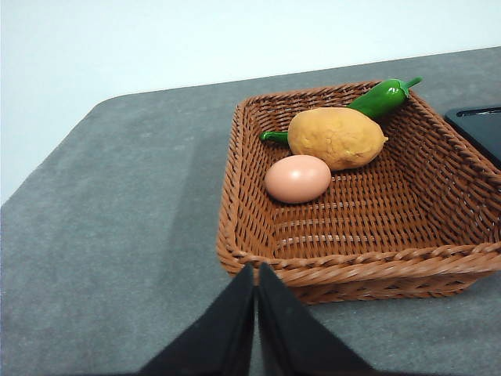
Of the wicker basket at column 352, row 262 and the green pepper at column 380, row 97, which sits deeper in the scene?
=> The green pepper
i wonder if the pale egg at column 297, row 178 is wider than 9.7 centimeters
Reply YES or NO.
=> NO
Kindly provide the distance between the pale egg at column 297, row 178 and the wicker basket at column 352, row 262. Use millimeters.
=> About 123 millimeters
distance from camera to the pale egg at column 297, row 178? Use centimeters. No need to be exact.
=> About 31 centimeters
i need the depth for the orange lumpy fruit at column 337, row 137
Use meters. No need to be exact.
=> About 0.33 meters
